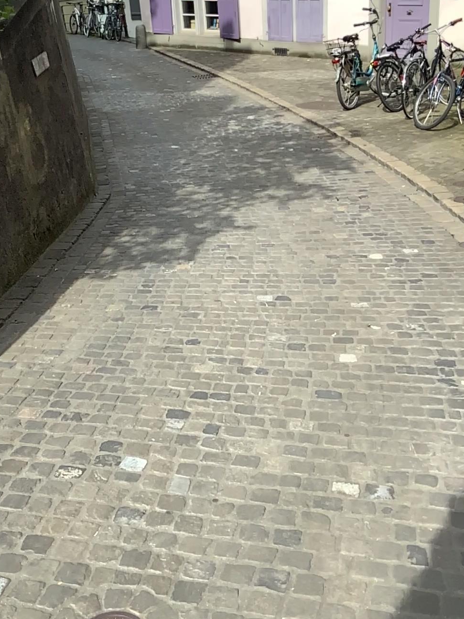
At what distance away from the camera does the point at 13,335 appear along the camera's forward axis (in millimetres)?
3910

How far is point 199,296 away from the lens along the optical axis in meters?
4.47

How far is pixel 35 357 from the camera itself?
3662 millimetres

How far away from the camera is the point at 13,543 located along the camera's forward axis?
2345mm

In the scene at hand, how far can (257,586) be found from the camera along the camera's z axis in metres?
2.19

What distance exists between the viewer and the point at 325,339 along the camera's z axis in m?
3.87

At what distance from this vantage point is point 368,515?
2504mm

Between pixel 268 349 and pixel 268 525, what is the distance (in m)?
1.40

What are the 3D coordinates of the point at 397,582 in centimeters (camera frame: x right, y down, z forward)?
(47, 78, 220)

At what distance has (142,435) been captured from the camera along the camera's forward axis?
9.71 feet

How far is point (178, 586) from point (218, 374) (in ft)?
4.57

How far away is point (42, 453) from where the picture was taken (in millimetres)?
2825

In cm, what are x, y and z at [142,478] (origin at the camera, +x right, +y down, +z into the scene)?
(-31, 60, 268)

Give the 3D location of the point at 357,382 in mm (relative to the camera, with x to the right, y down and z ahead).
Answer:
(561, 324, 3414)
